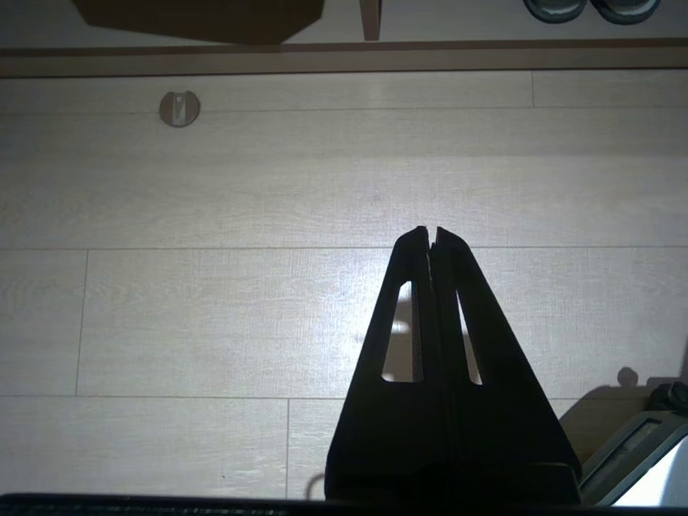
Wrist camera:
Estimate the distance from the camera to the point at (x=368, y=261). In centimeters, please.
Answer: About 62.8 centimetres.
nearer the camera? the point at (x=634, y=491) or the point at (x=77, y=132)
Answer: The point at (x=634, y=491).
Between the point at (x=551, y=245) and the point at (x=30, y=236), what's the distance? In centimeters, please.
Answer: About 72.5 centimetres.
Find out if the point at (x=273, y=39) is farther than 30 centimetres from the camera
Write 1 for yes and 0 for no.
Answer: 1
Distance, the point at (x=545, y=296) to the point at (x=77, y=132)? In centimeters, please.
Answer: About 69.9 centimetres.
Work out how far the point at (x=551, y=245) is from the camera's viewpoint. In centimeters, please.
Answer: About 60.0 centimetres.
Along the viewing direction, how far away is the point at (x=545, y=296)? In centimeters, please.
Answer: About 59.1 centimetres.
